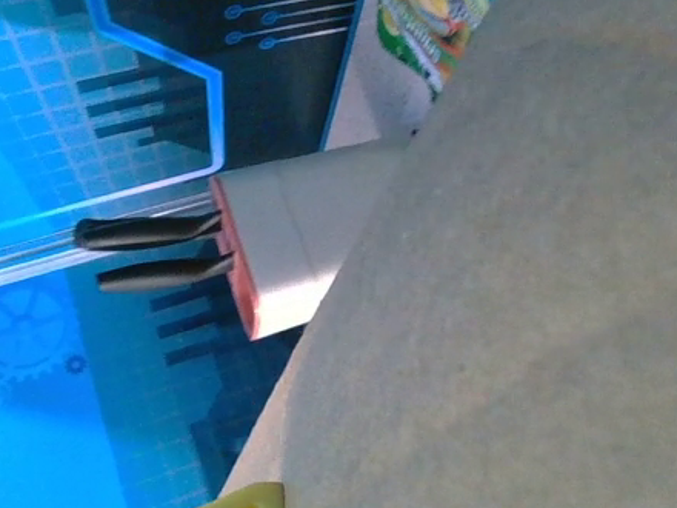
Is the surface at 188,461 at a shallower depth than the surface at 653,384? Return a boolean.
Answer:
False
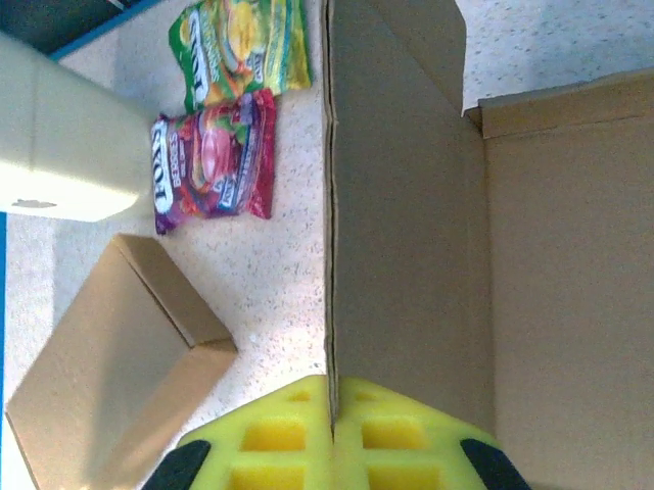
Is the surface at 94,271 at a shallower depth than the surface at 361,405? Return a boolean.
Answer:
False
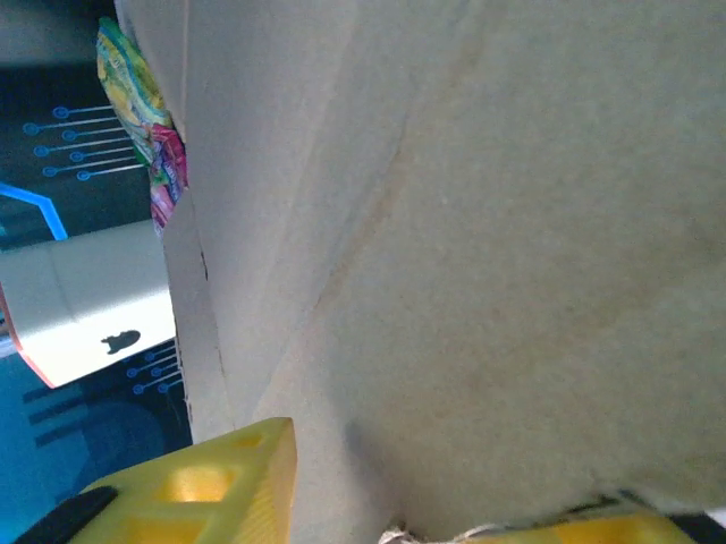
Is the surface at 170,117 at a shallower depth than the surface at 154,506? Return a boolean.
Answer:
False
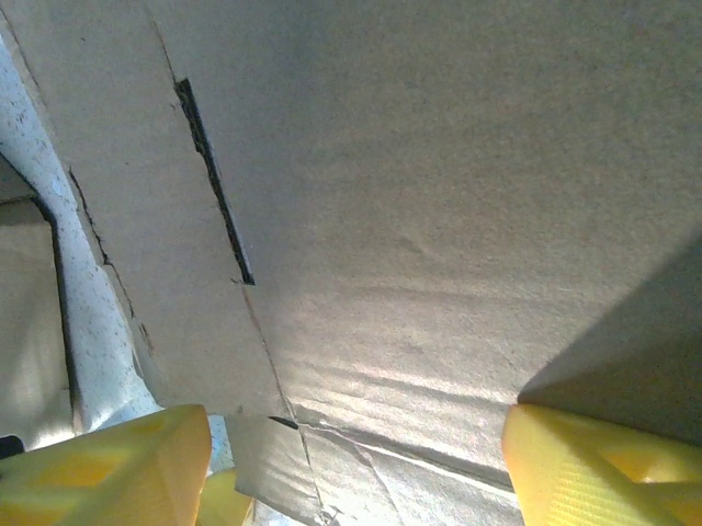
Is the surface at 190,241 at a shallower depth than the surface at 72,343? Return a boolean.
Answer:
True
